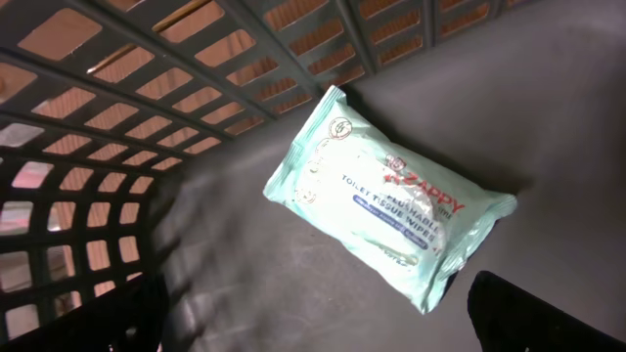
Find the distance between the surface at 18,128 and the camera. approx. 132mm
State how much farther from the camera the surface at 224,268 is than the surface at 55,303. approx. 59mm
What distance is there between the surface at 569,110 and the surface at 149,242? approx. 289mm
